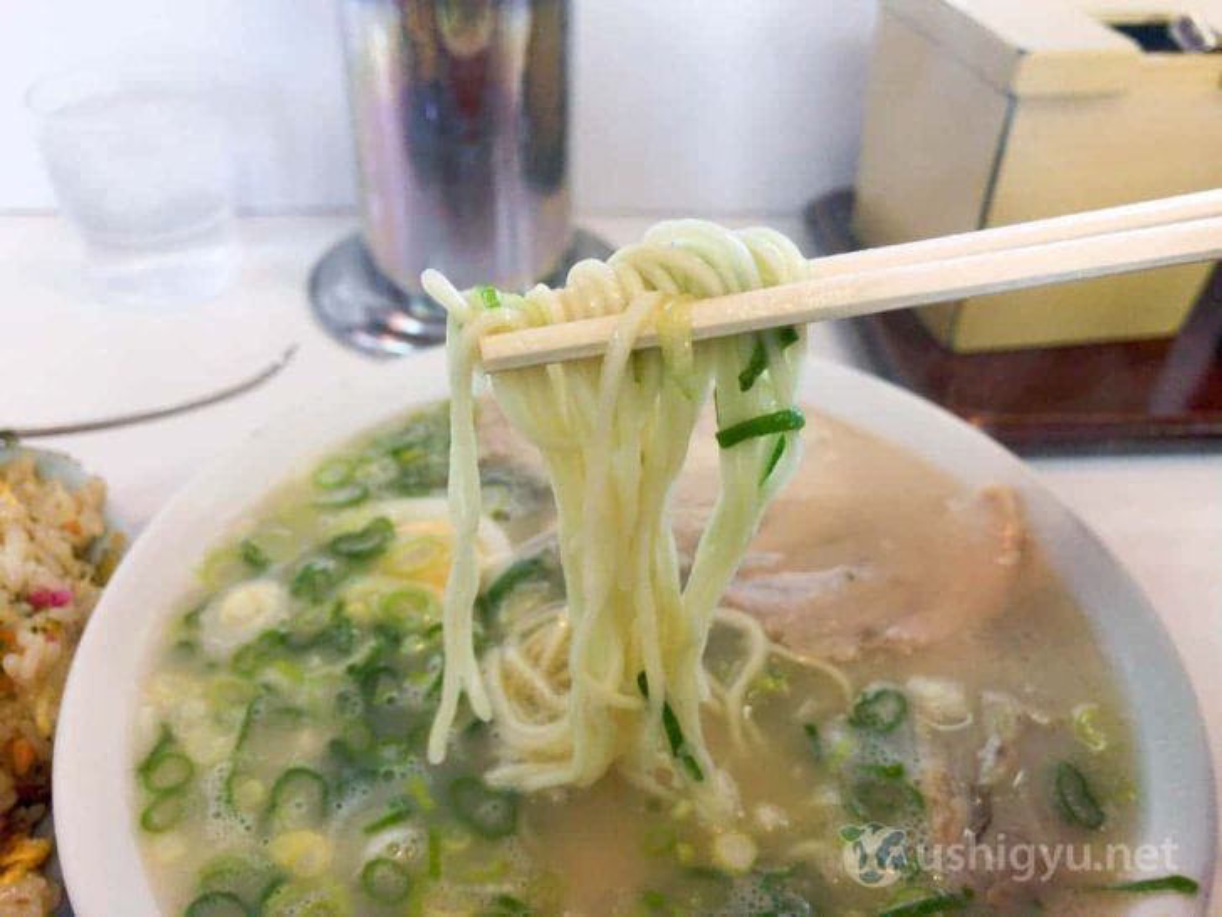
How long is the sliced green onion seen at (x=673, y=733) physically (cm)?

2.4 cm

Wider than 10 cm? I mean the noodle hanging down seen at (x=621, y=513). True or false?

False

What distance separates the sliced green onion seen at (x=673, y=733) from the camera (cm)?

31.1 cm

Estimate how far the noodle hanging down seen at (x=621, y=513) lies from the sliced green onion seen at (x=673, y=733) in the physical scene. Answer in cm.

4.7 cm

